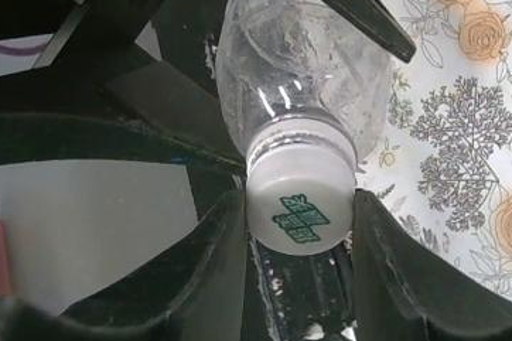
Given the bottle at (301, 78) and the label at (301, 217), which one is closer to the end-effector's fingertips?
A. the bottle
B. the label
B. the label
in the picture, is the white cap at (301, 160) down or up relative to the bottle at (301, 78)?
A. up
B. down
B. down
